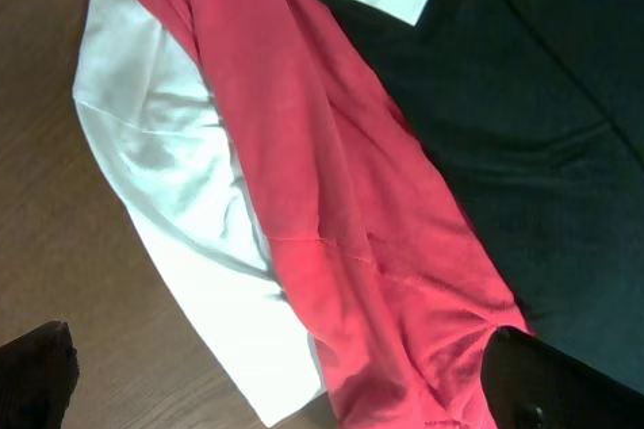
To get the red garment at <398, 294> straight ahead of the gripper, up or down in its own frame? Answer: down
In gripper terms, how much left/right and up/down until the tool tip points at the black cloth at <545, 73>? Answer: right by 0.121 metres; up by 0.035 metres
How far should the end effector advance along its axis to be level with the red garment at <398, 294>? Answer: 0.111 metres
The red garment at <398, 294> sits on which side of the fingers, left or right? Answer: right
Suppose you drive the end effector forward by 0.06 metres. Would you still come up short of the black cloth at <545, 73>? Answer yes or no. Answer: yes
